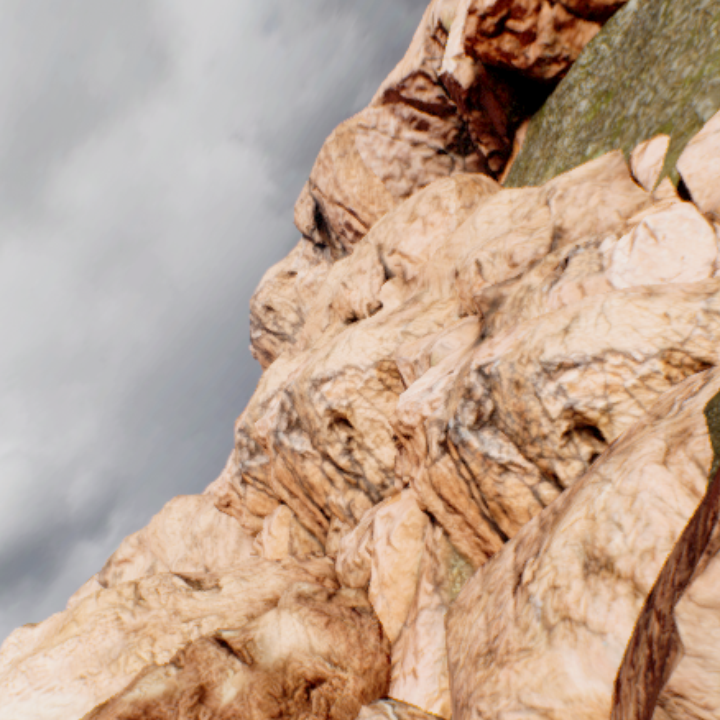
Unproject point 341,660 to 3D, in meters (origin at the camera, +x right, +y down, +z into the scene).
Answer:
(-0.96, 15.26, 25.76)

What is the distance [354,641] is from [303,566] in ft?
31.9

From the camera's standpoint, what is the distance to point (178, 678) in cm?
2294

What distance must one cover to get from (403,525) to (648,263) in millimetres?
18816

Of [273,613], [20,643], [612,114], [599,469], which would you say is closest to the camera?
[599,469]

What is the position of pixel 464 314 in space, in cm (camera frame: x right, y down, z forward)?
(779, -326, 3981)

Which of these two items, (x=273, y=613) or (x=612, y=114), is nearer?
(x=273, y=613)

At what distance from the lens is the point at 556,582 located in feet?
16.8

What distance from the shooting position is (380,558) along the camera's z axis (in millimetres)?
31277

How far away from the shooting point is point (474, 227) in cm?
4492

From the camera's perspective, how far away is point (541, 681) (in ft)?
15.4

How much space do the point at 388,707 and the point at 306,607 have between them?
652 centimetres

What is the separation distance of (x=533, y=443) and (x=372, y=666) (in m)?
15.4

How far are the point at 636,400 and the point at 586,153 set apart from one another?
28444mm

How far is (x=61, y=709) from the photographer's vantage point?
27.5 m

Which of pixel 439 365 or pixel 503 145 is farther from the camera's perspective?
pixel 503 145

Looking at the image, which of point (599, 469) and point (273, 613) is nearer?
point (599, 469)

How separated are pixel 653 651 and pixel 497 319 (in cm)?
2920

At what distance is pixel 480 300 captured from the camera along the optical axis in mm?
34298

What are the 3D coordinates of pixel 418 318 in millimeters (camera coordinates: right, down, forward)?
(4868, -3382, 44491)

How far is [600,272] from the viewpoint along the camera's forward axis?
2423 centimetres

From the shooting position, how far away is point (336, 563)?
36.8 meters

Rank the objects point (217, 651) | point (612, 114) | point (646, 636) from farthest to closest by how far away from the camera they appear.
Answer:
point (612, 114) → point (217, 651) → point (646, 636)
